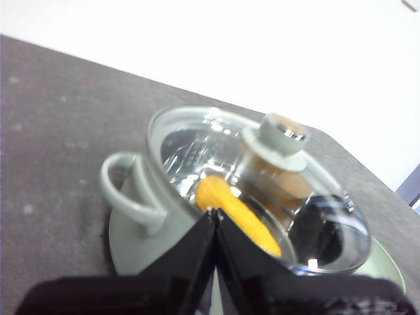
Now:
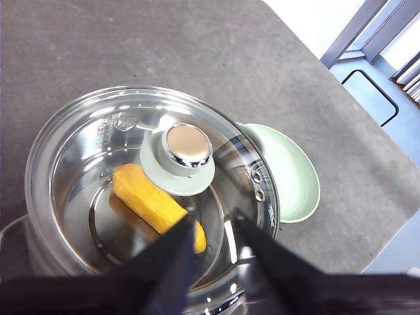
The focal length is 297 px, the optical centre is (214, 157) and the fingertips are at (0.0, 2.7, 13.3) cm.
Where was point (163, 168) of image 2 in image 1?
[264, 144]
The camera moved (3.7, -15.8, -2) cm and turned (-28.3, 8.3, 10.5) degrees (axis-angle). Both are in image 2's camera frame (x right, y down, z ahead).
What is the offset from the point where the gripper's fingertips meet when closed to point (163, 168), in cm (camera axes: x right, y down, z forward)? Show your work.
In image 1: (264, 144)
Lens distortion: small
Corrected for the turn = (264, 144) rotated by (28.3, -8.3, -10.5) degrees = (206, -25)
Disparity in y = -25 − 168 = -193 px
Pixels from centre = -25 − 157 = -182 px
Depth = (focal length × move down − pixels from centre × move ahead) / disparity = (297 × (-15.8) − (-182) × (-2)) / (-193) = (-4692.6 − 364) / (-193) = -5056.6 / (-193) = 26.2 cm
Right of the camera = (x − centre x) × depth / focal length = (163 − 214) × 26.2 / 297 = -4.5 cm
Down from the camera = (y − centre y) × depth / focal length = (168 − 157) × 26.2 / 297 = 1.0 cm
From the fingertips = (right, down, depth) − fingertips = (-4.5, 1.0, 26.2) − (0.0, 2.7, 13.3) = (-4.5, -1.7, 12.9) cm
Would closing now pinch that exact spot? no
